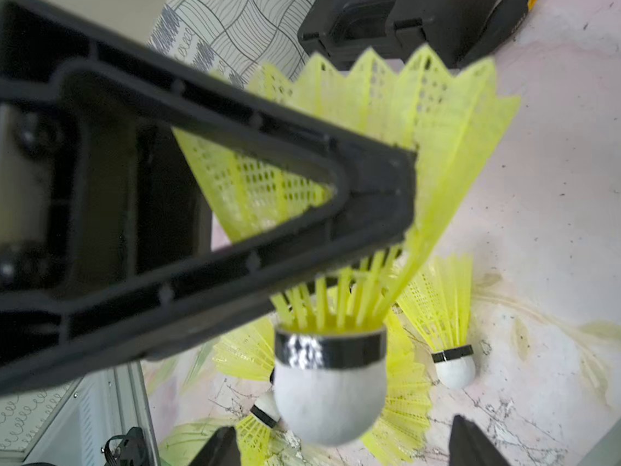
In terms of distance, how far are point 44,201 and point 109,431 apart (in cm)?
55.9

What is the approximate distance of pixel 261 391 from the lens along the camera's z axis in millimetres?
363

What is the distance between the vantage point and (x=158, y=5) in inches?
4.79

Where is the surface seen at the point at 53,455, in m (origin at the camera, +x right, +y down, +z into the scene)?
(-0.386, 0.316, 0.591)

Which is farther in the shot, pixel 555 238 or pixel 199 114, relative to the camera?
pixel 555 238

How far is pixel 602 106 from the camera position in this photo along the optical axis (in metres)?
0.252

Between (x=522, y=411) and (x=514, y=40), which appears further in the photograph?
(x=514, y=40)

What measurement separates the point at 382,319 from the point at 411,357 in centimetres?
21.4

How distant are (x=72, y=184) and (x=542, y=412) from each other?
25.2 cm

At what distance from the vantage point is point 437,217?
76mm

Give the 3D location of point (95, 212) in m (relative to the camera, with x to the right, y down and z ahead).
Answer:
(-0.039, -0.003, 0.072)

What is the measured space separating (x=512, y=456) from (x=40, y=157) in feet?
0.849

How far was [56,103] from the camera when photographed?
6.6cm

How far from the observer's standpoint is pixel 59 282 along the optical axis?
67mm

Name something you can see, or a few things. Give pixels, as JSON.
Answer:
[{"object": "shuttlecock", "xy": [332, 396]}]

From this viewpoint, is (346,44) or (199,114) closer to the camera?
(199,114)

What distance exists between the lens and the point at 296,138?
72mm

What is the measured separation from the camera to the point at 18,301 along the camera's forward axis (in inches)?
2.38
